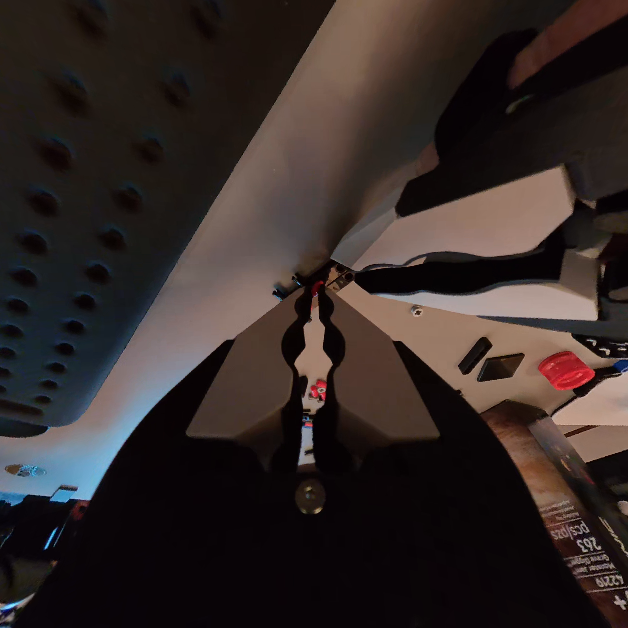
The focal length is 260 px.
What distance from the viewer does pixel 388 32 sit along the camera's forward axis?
0.313 ft

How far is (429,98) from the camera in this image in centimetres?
10.9

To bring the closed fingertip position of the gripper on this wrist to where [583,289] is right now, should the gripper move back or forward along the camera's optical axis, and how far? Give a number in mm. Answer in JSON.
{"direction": "back", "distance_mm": 70}

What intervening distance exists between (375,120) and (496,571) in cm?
14.2

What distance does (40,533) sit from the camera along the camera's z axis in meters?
0.325

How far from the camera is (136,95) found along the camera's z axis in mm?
86

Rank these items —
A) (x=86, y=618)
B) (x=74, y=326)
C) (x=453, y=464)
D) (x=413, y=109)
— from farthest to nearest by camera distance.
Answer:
(x=74, y=326) → (x=413, y=109) → (x=453, y=464) → (x=86, y=618)

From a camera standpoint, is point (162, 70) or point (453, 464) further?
point (162, 70)

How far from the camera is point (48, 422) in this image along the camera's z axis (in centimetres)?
20.0

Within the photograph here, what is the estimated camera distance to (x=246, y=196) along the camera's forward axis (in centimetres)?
12.8

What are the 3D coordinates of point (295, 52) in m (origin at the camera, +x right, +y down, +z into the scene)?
(-0.007, -0.091, 0.091)

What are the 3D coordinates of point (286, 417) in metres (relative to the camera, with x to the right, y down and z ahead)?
(-0.007, 0.027, 0.069)

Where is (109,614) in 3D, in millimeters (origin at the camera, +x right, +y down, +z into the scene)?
(-29, 42, 37)

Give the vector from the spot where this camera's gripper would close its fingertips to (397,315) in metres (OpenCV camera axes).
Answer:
(0.059, 0.016, 0.036)

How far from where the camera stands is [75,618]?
0.036 meters

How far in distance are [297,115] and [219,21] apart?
0.123 ft

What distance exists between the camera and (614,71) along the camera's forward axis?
0.133 feet

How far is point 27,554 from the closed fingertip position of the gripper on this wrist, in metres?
0.413

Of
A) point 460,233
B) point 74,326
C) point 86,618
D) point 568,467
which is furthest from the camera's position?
point 568,467

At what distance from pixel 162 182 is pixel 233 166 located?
29mm

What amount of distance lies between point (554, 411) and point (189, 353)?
1.312ft

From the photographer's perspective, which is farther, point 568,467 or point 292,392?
point 568,467

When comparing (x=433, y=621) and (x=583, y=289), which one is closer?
(x=433, y=621)

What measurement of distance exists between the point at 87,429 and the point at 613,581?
1.421ft

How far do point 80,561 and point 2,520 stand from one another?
484 millimetres

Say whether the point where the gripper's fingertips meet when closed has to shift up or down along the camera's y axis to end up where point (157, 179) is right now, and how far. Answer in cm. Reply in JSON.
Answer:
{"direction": "up", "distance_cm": 3.8}

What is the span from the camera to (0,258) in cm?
11.6
